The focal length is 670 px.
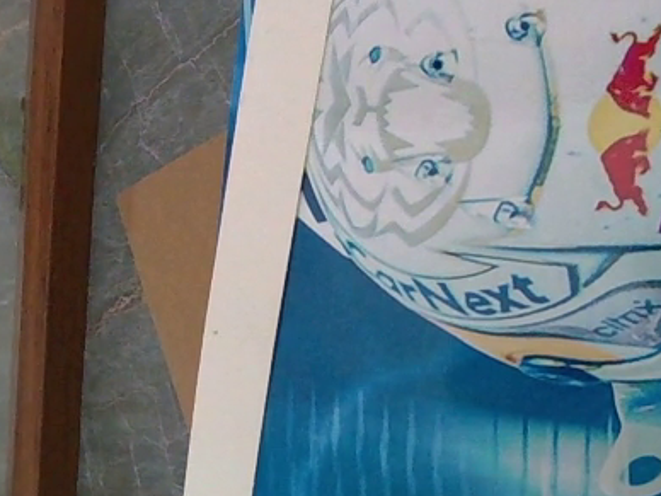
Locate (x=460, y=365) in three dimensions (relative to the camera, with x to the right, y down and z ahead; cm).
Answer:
(3.3, 2.9, 16.3)

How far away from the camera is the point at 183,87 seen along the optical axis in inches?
8.22

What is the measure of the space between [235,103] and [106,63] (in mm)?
54

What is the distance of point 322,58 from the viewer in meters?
0.185

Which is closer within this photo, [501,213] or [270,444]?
[501,213]

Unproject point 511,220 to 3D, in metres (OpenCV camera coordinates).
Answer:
(0.044, -0.007, 0.158)

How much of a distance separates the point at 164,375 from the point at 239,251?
4.9cm

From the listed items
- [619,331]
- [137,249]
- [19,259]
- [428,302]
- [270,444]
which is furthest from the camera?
[19,259]

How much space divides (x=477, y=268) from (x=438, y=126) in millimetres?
37

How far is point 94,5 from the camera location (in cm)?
22.1

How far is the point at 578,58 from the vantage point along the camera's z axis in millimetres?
151

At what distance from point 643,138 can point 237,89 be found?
0.113m

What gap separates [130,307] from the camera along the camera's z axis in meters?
0.218

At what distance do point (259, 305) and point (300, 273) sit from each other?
0.65 inches

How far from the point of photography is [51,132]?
0.219 m

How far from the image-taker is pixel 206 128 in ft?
0.670

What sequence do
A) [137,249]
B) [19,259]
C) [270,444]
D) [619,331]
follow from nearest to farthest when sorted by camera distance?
[619,331]
[270,444]
[137,249]
[19,259]

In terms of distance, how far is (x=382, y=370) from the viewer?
0.174 metres

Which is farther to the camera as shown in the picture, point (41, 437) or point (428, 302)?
point (41, 437)

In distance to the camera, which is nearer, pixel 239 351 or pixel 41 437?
pixel 239 351

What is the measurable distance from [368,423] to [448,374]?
0.089 ft

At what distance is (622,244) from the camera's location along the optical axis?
14.5 cm

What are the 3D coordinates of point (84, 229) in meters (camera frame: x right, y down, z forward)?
(-0.080, -0.006, 0.225)
